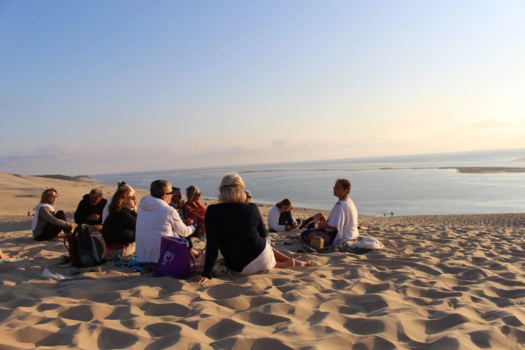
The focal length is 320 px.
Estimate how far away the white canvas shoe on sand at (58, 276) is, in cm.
376.9
